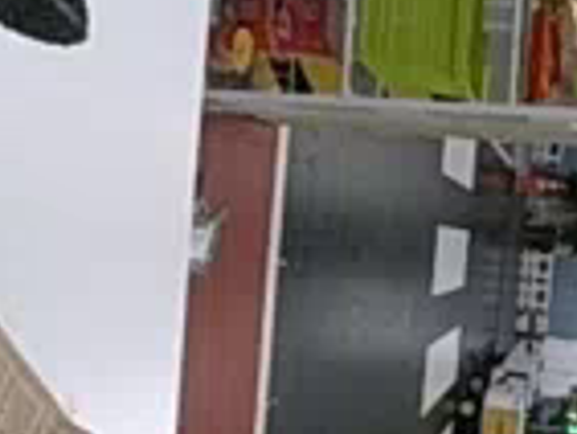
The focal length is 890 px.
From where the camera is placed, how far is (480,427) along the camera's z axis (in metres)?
8.872

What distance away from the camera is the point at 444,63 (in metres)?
1.423

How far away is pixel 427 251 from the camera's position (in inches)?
248.93

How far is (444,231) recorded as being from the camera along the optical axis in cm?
709.5

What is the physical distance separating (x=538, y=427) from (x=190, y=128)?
958.0 centimetres

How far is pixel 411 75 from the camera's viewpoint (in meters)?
1.440

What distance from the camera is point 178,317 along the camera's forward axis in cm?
55.6

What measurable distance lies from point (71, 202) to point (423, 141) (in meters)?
5.548

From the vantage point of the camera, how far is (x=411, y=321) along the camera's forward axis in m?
5.963

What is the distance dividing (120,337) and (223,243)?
2281 millimetres

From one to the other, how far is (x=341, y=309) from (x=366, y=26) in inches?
112.17

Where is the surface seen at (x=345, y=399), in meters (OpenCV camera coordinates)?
(0.295, 0.912, 4.412)

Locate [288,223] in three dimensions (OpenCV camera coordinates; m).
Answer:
(0.012, 0.025, 3.391)

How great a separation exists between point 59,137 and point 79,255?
6.1cm

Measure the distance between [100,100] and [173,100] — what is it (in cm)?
7.6

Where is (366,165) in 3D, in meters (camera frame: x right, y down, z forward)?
(0.402, -0.255, 4.468)

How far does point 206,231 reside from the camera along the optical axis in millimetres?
2224

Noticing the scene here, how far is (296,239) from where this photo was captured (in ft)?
11.548
